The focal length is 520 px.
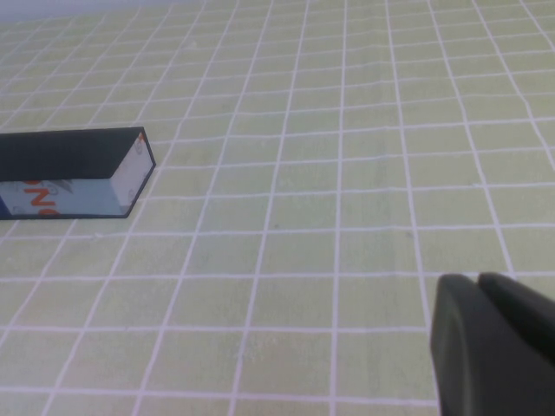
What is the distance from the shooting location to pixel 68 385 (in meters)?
0.291

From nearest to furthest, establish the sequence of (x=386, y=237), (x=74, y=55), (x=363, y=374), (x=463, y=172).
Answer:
1. (x=363, y=374)
2. (x=386, y=237)
3. (x=463, y=172)
4. (x=74, y=55)

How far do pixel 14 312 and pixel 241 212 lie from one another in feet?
0.530

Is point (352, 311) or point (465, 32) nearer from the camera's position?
point (352, 311)

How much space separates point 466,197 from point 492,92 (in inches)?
5.71

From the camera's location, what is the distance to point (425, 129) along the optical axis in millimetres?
427

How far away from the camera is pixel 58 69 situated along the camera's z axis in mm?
634

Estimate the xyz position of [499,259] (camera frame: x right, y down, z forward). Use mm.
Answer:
(132, 24, 314)

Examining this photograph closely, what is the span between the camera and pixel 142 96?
0.548 m

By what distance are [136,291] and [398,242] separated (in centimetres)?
17.0

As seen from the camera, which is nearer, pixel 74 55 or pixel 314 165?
pixel 314 165

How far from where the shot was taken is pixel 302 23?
0.636 meters

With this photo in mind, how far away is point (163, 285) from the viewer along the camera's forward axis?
33.7 cm

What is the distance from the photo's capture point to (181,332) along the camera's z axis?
307 millimetres

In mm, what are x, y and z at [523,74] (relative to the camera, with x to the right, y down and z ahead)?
(220, -129, 471)

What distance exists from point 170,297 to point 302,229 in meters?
0.098

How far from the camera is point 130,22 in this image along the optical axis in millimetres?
727

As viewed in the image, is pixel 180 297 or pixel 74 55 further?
pixel 74 55

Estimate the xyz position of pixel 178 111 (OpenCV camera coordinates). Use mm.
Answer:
(-95, -105, 513)

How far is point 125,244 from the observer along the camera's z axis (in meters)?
0.374

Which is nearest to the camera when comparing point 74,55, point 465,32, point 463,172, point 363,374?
point 363,374

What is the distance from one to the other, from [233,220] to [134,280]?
7.9 centimetres

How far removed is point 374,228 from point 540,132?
162mm
